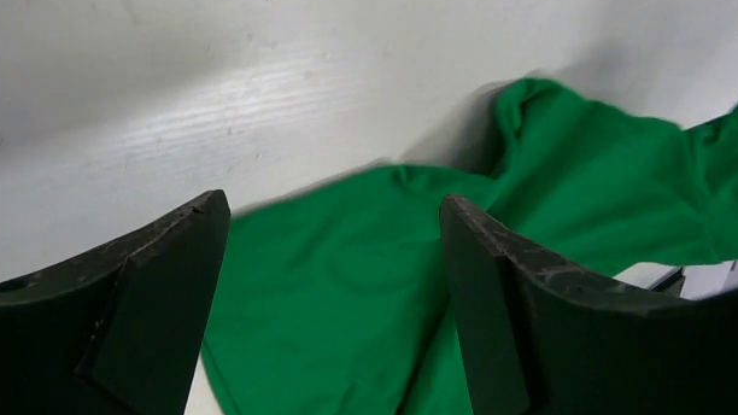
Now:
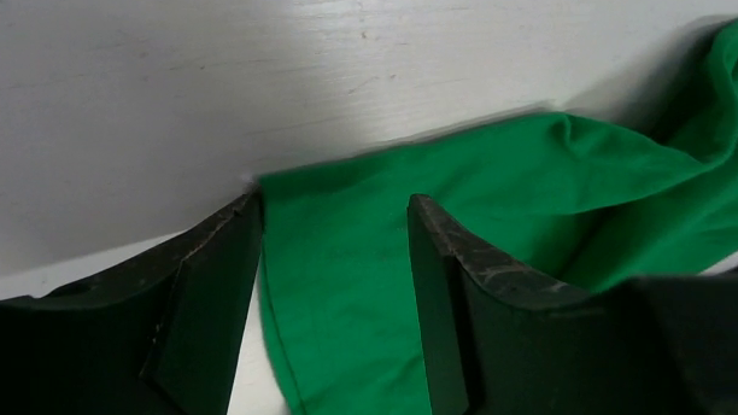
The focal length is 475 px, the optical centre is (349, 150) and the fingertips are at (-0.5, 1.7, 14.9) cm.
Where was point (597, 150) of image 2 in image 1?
[428, 186]
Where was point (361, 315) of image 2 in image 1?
[286, 348]
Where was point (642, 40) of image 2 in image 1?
[442, 107]
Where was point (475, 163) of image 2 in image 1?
[341, 209]
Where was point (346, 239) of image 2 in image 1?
[253, 280]
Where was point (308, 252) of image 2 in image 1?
[224, 293]
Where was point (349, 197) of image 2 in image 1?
[245, 246]
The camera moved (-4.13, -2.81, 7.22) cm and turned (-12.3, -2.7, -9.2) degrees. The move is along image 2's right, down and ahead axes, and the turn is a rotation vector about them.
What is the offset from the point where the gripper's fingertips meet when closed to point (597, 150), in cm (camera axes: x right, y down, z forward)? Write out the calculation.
Same point in image 1: (428, 186)
Lens distortion: small
With the camera's turn undone = (428, 186) rotated by (12.3, 2.7, 9.2) degrees = (453, 98)
Shift in x = 453 - 597 = -144 px
Pixels from centre = 453 - 349 = 104 px
Depth = (focal length × move right - pixels from centre × move ahead) / shift = (475 × (-4.13) - 104 × 7.22) / (-144) = (-1961.75 - 750.88) / (-144) = -2712.63 / (-144) = 18.8 cm
Right of the camera = (x - centre x) × depth / focal length = (597 - 349) × 18.8 / 475 = 9.8 cm
Down from the camera = (y - centre y) × depth / focal length = (150 - 150) × 18.8 / 475 = 0.0 cm
From the fingertips = (right, down, depth) - fingertips = (9.8, 0.0, 18.8) - (-0.5, 1.7, 14.9) = (10.3, -1.7, 3.9) cm
Would closing now pinch that exact spot? no
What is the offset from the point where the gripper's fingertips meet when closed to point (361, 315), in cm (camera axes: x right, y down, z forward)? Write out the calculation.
Same point in image 1: (286, 348)
Lens distortion: small
With the camera's turn undone = (286, 348) rotated by (12.3, 2.7, 9.2) degrees = (291, 226)
Shift in y = 226 - 315 = -89 px
Pixels from centre = 226 - 150 = 76 px
Depth = (focal length × move down - pixels from centre × move ahead) / shift = (475 × (-2.81) - 76 × 7.22) / (-89) = (-1334.75 - 548.72) / (-89) = -1883.47 / (-89) = 21.2 cm
Right of the camera = (x - centre x) × depth / focal length = (361 - 349) × 21.2 / 475 = 0.5 cm
Down from the camera = (y - centre y) × depth / focal length = (315 - 150) × 21.2 / 475 = 7.4 cm
From the fingertips = (right, down, depth) - fingertips = (0.5, 7.4, 21.2) - (-0.5, 1.7, 14.9) = (1.0, 5.7, 6.3) cm
Would closing now pinch that exact spot? no
